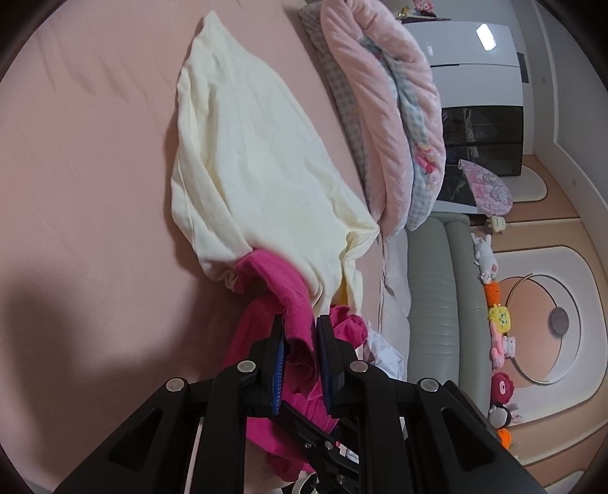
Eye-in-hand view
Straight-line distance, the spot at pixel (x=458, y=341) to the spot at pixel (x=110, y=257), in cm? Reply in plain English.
The real-world distance between the spot at pixel (x=458, y=341) and the spot at pixel (x=110, y=257) is approximately 138.7 centimeters.
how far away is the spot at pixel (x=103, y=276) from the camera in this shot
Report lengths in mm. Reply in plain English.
The spot at pixel (x=103, y=276) lies at roughly 104 millimeters from the camera.
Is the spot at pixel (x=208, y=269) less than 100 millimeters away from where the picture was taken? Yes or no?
no
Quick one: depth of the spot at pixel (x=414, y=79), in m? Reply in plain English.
The depth of the spot at pixel (x=414, y=79) is 0.485 meters.
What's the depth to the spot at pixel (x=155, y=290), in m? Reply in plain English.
Seen from the camera, the spot at pixel (x=155, y=290) lies at a depth of 0.139 meters.
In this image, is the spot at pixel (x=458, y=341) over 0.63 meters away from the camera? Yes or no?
yes
